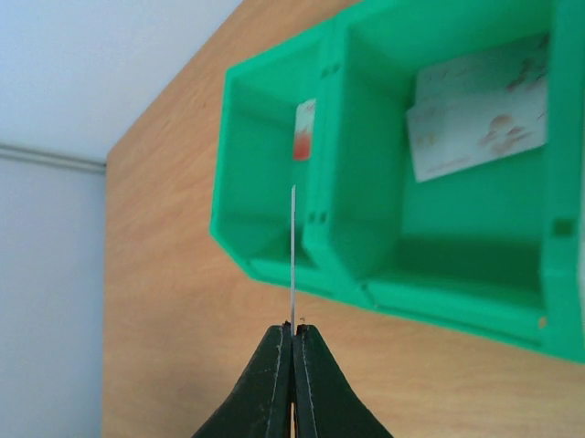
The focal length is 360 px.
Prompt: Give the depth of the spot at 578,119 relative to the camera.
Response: 4.9 inches.

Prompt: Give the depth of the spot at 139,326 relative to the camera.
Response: 22.7 inches.

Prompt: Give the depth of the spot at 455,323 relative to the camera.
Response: 7.4 inches.

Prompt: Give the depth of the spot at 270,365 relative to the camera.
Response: 2.8 inches.

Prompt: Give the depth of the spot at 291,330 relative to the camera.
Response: 3.6 inches.

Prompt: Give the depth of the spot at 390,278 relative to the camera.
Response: 8.6 inches.

